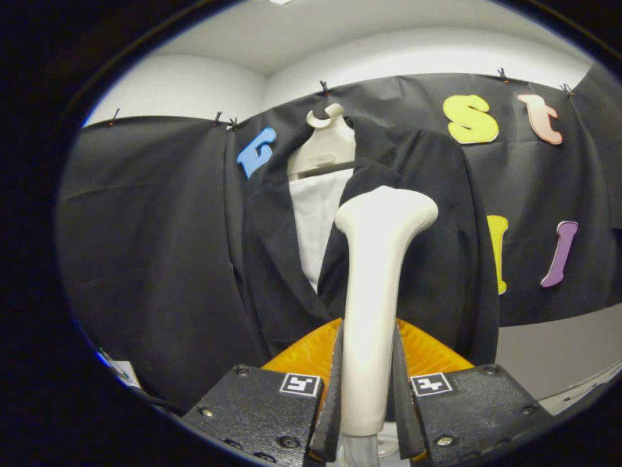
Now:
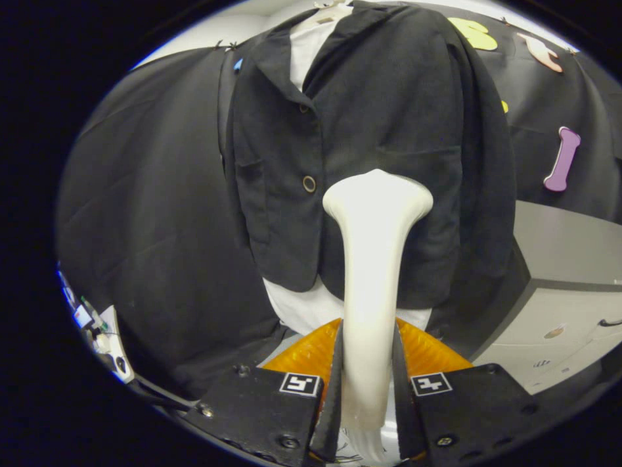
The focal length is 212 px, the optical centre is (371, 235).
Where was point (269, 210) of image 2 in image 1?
hidden
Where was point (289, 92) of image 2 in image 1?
[307, 296]
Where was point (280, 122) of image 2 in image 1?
[302, 317]
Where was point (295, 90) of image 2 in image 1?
[312, 293]
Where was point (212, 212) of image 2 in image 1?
[228, 314]
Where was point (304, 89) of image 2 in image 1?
[320, 291]
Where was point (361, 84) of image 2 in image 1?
hidden
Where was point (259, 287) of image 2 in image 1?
hidden
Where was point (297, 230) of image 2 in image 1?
hidden
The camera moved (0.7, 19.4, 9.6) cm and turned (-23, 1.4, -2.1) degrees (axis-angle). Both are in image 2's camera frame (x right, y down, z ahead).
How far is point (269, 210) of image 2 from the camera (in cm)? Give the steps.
In image 1: hidden, so can't triangulate
Depth ≈ 29.3 cm
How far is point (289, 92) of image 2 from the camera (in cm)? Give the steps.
In image 1: (307, 296)
Lens distortion: too large to triangulate
Depth ≈ 19.7 cm
